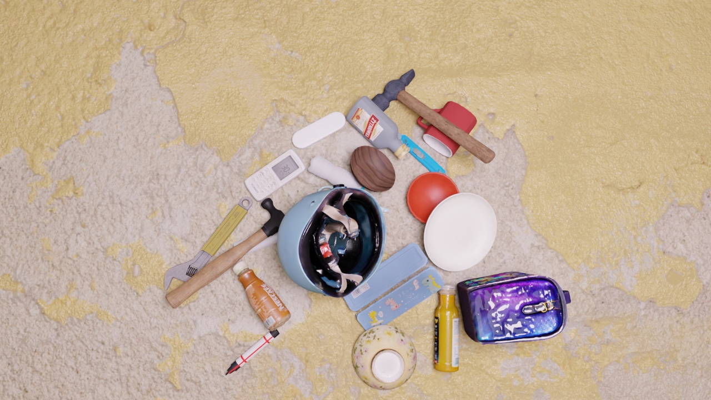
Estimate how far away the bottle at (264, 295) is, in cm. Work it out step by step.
Opposite edges: (237, 262), (282, 325)
Physical size across the view: about 16.9 cm
Apparent size = sqrt((282 - 237)^2 + (325 - 262)^2) = 77 px
Focal length: about 510 px
Distance from the camera = focal length * physical size / apparent size = 510 * 16.9 / 77 = 111.9 cm
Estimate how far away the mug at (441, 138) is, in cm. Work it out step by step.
Opposite edges: (459, 104), (428, 145)
Physical size across the view: about 11.8 cm
Apparent size = sqrt((459 - 428)^2 + (145 - 104)^2) = 51 px
Distance from the camera = focal length * physical size / apparent size = 510 * 11.8 / 51 = 118.0 cm
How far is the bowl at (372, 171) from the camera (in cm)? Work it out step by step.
Opposite edges: (373, 146), (373, 191)
Physical size across the view: about 10.2 cm
Apparent size = 191 - 146 = 45 px
Distance from the camera = focal length * physical size / apparent size = 510 * 10.2 / 45 = 115.6 cm
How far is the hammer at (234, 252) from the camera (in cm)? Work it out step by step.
Opposite edges: (176, 307), (277, 209)
Physical size across the view: about 30.7 cm
Apparent size = sqrt((277 - 176)^2 + (307 - 209)^2) = 141 px
Distance from the camera = focal length * physical size / apparent size = 510 * 30.7 / 141 = 111.0 cm
